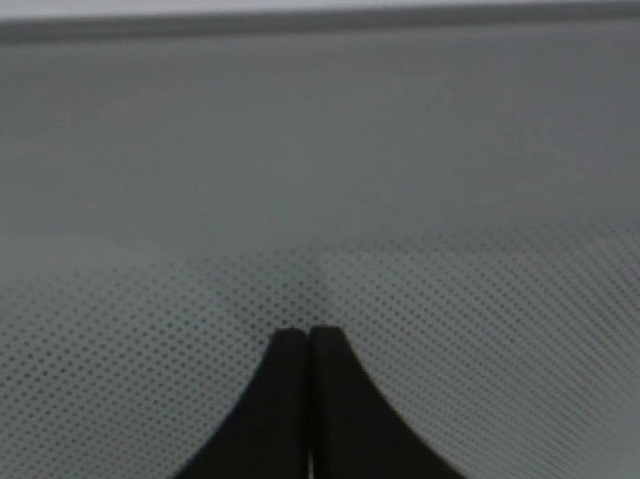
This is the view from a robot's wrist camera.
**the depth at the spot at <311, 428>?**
That's 101 mm.

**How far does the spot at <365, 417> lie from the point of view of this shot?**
Roughly 86 mm.

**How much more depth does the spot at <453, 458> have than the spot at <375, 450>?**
It's 107 mm farther away.

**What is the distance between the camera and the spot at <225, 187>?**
The spot at <225, 187> sits about 139 mm away.

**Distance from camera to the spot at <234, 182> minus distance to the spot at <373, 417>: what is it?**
53 mm more distance.

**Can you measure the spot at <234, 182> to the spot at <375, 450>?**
They're about 77 mm apart.

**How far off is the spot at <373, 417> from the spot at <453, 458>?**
About 111 mm.

